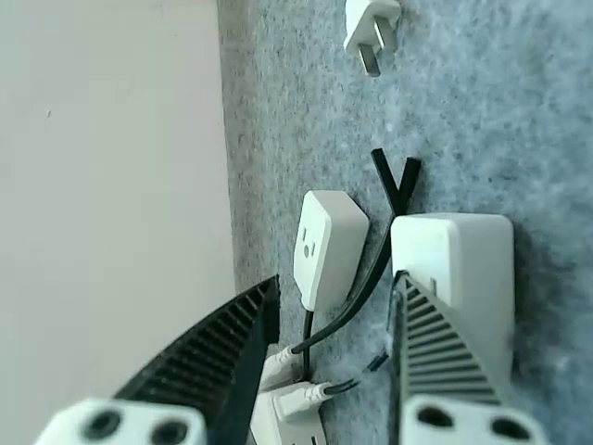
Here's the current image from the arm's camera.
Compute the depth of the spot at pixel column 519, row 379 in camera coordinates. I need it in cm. 10.7
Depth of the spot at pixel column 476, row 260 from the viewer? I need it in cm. 10.6
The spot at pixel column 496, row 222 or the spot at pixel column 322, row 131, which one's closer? spot at pixel column 496, row 222
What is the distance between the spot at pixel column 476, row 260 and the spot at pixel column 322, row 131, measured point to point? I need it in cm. 11.5
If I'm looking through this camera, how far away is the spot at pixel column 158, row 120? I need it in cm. 39.8
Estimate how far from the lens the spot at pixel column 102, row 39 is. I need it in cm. 39.0
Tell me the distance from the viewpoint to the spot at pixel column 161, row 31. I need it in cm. 41.2
